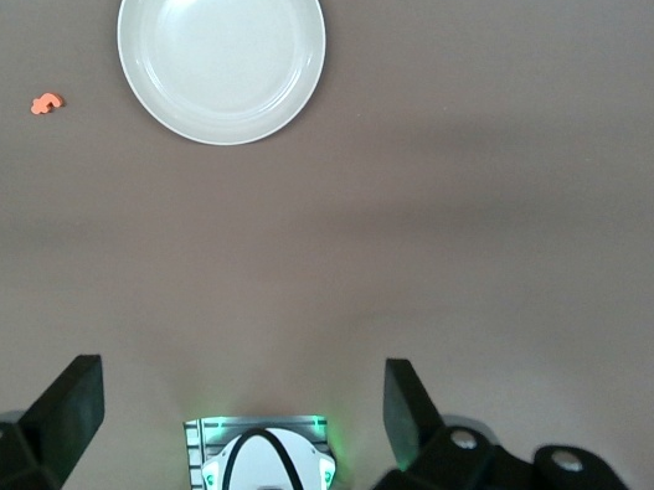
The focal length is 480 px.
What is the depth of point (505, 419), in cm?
66.8
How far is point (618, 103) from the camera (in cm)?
51.6
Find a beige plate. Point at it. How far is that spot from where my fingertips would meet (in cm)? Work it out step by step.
Where the fingertips would meet: at (248, 369), depth ≈ 16.4 cm
Beige plate: at (221, 37), depth ≈ 47.6 cm
Forward = object depth − fingertip depth = 47.6 − 16.4 = 31.2 cm
Right of the fingertips ≈ -4.7 cm
Down from the fingertips ≈ -21.5 cm
Distance = √(forward² + right² + down²) = √(31.2² + (-4.7)² + (-21.5)²) = 38.2 cm
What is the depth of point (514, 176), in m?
0.541
